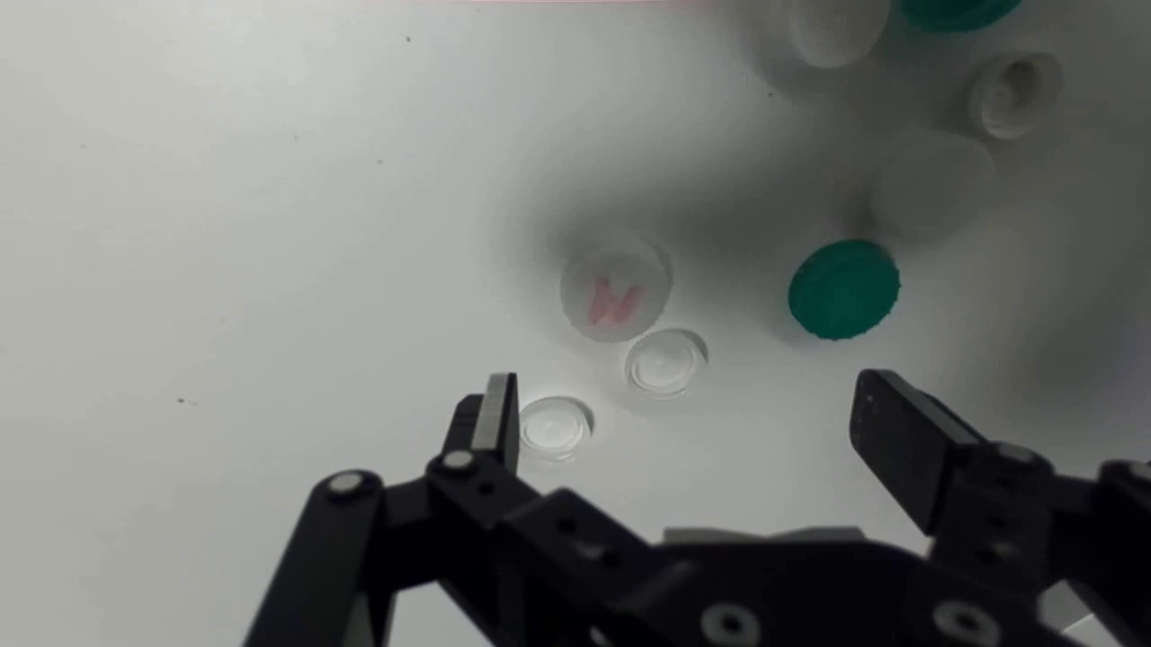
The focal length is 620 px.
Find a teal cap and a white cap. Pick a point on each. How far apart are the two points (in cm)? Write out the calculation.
Teal cap: at (845, 281), depth: about 22.7 cm
White cap: at (1017, 86), depth: about 20.4 cm
Difference across the image: about 7.8 cm
Depth difference = 22.7 - 20.4 = 2.3 cm
Distance = sqrt(difference across the image^2 + depth difference^2) = sqrt(7.8^2 + 2.3^2) = 8.1 cm
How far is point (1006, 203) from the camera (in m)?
0.227
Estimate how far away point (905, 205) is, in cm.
22.1
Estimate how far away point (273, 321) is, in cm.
21.9
